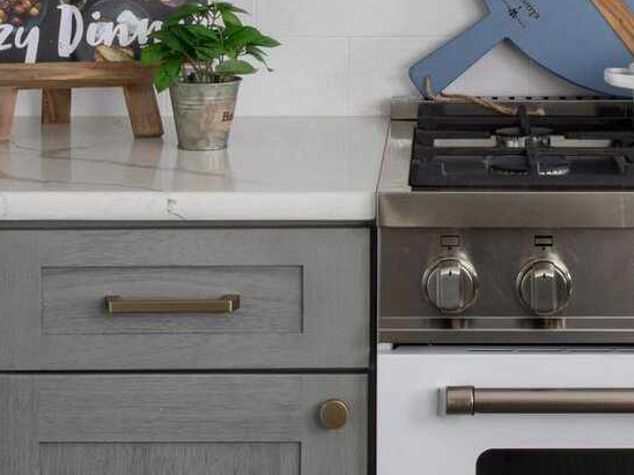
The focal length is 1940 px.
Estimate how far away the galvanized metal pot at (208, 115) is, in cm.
254.3
